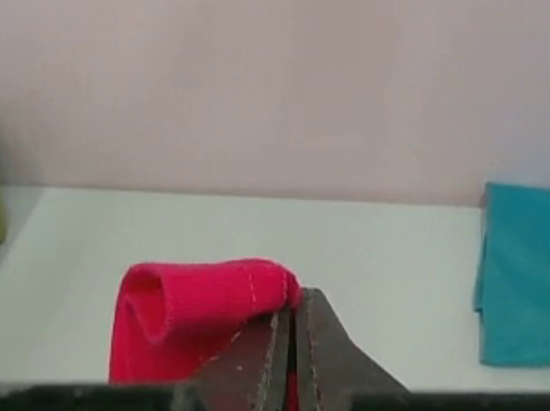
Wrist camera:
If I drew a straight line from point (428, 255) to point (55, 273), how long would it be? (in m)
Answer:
0.390m.
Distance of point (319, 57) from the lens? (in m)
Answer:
0.645m.
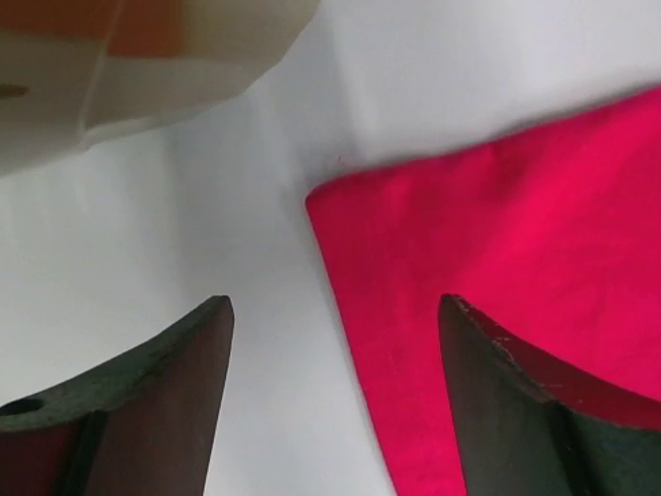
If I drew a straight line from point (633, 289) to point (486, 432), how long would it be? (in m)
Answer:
0.096m.
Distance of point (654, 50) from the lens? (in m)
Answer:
0.147m.
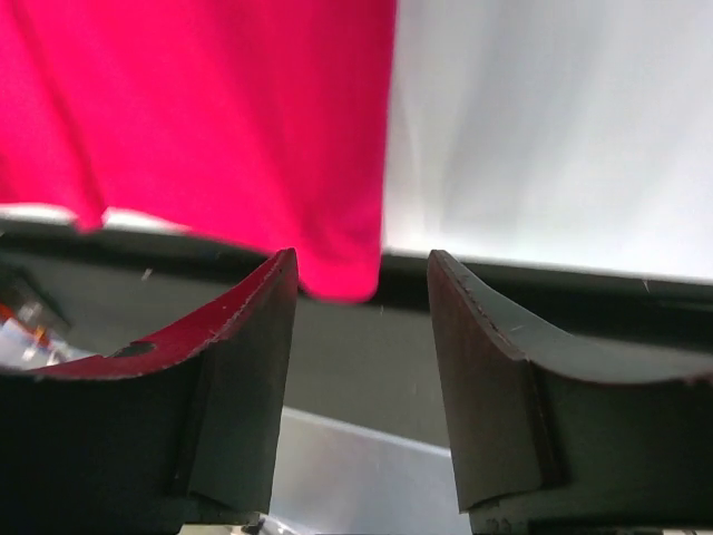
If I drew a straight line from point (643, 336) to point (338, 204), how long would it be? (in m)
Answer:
0.118m.
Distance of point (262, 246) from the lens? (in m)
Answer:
0.185m.
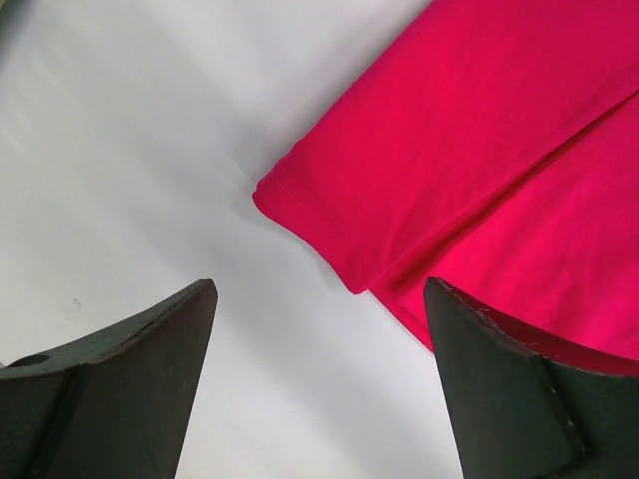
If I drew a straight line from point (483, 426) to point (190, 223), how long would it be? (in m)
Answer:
0.202m.
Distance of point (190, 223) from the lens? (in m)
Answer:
0.245m.
